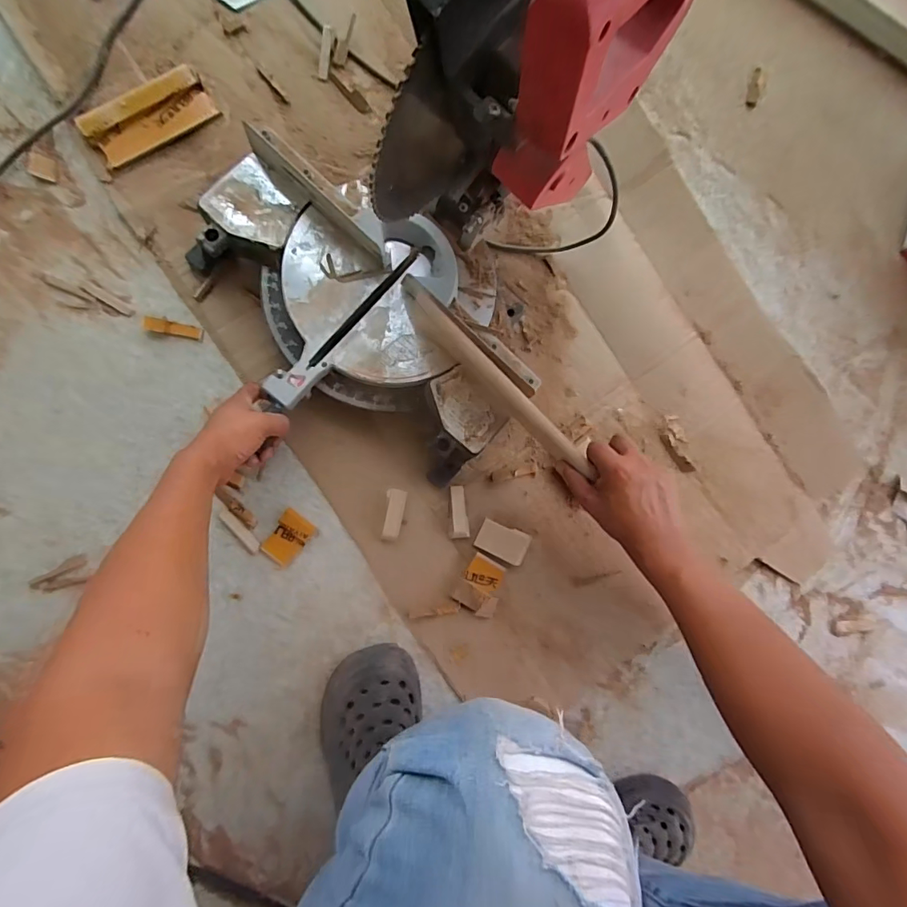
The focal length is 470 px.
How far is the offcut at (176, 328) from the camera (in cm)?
61.0
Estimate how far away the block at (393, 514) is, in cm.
63.9
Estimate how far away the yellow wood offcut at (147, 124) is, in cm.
61.4
